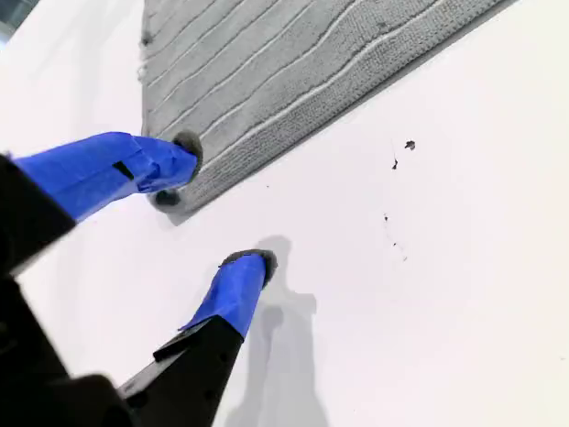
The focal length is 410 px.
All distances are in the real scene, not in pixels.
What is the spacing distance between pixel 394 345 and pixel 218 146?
0.128m

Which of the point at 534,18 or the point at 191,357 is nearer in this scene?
the point at 191,357

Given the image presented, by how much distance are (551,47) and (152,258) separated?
0.191 metres

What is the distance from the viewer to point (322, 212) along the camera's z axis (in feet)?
0.527

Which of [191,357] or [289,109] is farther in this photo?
[289,109]

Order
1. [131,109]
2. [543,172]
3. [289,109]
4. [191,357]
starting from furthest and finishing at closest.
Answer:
[131,109]
[289,109]
[543,172]
[191,357]

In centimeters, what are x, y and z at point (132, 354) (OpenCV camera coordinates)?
(-7.2, 6.6, 19.8)

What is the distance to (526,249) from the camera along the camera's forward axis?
0.114 m

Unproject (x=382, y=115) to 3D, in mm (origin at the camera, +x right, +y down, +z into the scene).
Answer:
(37, -37, 157)

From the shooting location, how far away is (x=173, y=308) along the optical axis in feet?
0.636

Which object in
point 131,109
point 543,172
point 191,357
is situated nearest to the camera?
point 191,357

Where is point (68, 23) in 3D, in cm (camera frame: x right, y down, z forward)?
(-23.7, -20.8, 45.8)

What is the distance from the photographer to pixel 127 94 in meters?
0.300

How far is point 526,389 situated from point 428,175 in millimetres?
68

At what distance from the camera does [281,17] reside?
20.9cm

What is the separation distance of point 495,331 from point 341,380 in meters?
0.051

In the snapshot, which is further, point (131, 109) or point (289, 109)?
point (131, 109)

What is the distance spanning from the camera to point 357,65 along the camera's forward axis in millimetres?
169

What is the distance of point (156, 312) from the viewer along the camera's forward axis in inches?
7.84

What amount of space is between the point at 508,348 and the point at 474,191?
0.152ft

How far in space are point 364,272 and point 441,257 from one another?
0.026 meters

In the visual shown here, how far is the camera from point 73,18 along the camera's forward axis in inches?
17.70

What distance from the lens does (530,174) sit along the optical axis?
4.69 inches
